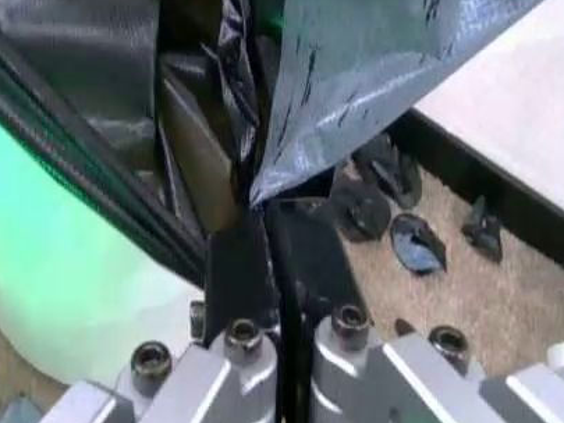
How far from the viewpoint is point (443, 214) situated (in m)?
0.57

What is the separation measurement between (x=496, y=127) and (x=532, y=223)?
10.9 cm

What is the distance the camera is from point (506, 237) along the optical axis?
1.955 feet

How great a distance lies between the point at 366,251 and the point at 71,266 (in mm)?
345

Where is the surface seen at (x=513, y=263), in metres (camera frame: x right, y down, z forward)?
(0.269, 0.046, 0.579)

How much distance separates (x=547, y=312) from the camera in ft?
1.84

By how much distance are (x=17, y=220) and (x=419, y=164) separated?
49.9 cm

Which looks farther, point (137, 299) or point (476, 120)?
point (476, 120)

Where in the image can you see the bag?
[403, 25]

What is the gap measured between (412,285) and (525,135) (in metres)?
0.18

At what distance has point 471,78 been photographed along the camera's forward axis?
1.751 ft

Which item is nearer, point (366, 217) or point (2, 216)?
point (2, 216)

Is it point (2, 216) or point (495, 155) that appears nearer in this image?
point (2, 216)

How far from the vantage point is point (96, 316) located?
25.1cm

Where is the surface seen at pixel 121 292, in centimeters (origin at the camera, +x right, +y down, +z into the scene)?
(-8.8, 3.3, 23.7)

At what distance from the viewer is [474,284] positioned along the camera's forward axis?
540 mm

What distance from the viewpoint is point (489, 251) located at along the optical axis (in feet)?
1.86

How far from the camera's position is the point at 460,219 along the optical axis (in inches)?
22.93
